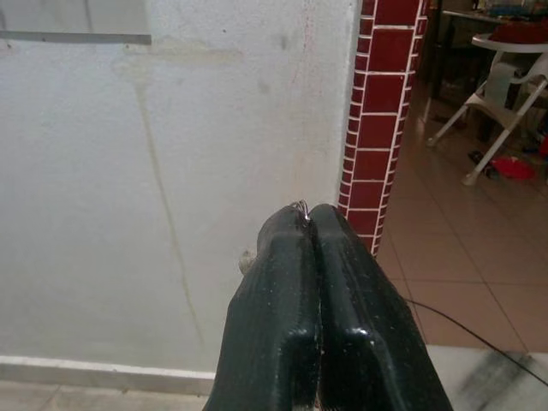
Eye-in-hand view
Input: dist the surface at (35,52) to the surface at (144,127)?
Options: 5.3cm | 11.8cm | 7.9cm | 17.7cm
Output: 17.7cm
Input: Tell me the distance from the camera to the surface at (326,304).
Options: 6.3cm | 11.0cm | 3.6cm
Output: 6.3cm
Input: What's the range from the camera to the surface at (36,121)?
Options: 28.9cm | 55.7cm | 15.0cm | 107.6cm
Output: 55.7cm
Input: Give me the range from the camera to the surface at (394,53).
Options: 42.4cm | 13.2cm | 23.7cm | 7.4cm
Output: 42.4cm
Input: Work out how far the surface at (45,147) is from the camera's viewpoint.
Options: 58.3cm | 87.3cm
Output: 58.3cm
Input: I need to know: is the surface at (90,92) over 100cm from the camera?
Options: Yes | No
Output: No
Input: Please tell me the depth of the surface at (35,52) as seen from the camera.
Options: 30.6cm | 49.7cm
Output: 49.7cm
